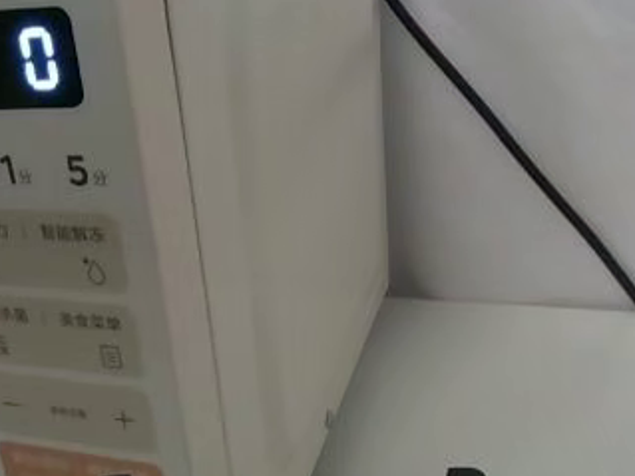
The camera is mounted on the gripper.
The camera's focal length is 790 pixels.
Estimate how far from the lens point column 458, row 347 is.
A) 279 mm
B) 166 mm
C) 99 mm
D) 468 mm
D)
Report the depth value at point column 606, row 24.
A) 419 mm
B) 812 mm
A)
Camera distance of point column 343, row 465?
A) 603 mm
B) 375 mm
B)
Point column 446, row 134 vs point column 178, row 198: is the first one nearer the camera?
A) No
B) Yes
A)
How do point column 448, row 154 and point column 247, row 94 compare, which is closer to the camera?
A) point column 448, row 154
B) point column 247, row 94
B)
